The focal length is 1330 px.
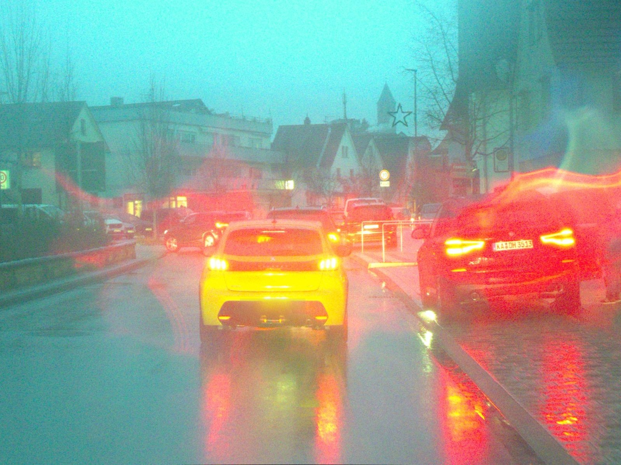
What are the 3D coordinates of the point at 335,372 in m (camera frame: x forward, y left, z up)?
(14.59, -0.28, -1.52)

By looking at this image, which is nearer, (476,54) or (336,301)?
(336,301)

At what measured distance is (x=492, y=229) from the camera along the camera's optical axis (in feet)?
56.0

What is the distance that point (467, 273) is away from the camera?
1714 cm

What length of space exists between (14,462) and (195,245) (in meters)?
6.80

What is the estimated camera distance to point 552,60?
125 feet

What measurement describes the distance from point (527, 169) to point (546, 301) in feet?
101

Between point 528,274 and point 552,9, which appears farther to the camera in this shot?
point 552,9

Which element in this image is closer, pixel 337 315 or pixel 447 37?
pixel 337 315

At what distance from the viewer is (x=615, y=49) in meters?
34.8

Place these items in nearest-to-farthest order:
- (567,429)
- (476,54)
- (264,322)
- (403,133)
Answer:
(567,429), (264,322), (476,54), (403,133)

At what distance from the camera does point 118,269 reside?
33.5m

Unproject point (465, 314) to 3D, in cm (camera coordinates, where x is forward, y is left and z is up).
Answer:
(1734, -202, -105)

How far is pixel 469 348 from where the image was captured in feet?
48.5

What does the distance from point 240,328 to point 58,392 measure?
3808 mm

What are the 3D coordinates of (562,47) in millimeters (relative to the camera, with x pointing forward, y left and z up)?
(36411, -6878, 5021)

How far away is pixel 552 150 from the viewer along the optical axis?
3845 centimetres

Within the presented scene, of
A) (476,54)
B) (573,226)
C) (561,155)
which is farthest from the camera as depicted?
(561,155)

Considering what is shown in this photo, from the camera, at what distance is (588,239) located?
1822cm

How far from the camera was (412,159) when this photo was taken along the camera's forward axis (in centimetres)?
7724

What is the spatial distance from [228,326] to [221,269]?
2.10ft

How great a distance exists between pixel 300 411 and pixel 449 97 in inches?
349

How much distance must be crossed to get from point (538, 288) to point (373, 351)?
3.42 meters
